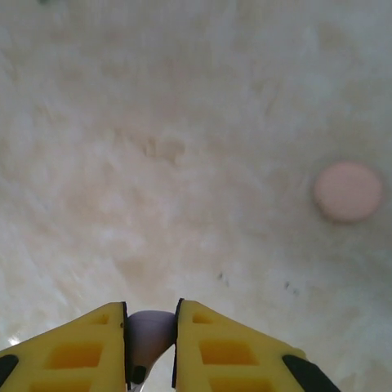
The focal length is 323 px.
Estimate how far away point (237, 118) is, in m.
0.306
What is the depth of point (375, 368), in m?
0.233
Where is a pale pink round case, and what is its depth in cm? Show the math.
Location: (348, 191)
Opposite edges: (347, 161), (347, 222)
Size in pixels = 222 − 161 = 61 px
True size ≈ 5.0 cm
Distance = focal length × true size / size in pixels = 323 × 5.0 / 61 = 26.5 cm
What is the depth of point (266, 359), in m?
0.062
